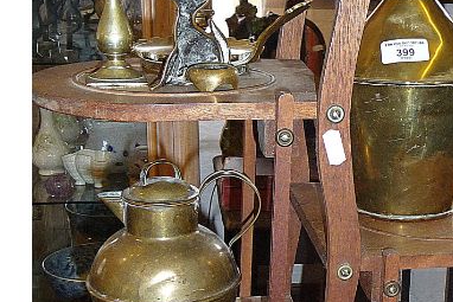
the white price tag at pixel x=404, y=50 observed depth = 5.4 feet
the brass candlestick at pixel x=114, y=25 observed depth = 5.7 feet
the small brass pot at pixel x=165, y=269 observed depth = 5.4 feet
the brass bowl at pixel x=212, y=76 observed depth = 5.3 feet
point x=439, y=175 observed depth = 5.6 feet
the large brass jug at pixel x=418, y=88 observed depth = 5.3 feet
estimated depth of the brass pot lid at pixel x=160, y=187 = 5.5 feet
